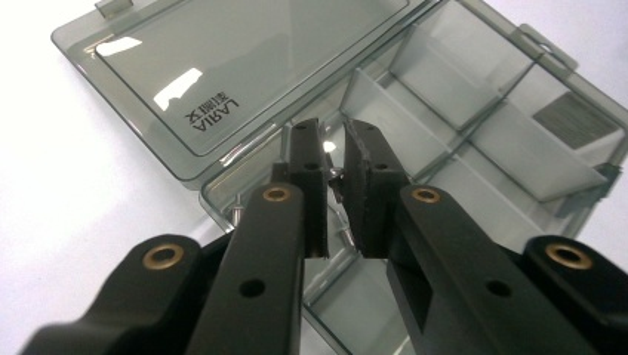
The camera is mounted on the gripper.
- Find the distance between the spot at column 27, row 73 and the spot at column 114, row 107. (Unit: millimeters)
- 63 millimetres
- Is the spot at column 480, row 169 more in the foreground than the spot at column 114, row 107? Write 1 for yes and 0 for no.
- 0
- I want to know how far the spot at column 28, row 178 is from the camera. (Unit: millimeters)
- 163 millimetres
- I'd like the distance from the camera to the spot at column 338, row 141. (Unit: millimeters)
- 193 millimetres
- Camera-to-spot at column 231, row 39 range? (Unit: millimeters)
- 197 millimetres
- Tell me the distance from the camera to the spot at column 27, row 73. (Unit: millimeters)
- 183 millimetres
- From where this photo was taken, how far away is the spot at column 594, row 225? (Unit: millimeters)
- 196 millimetres
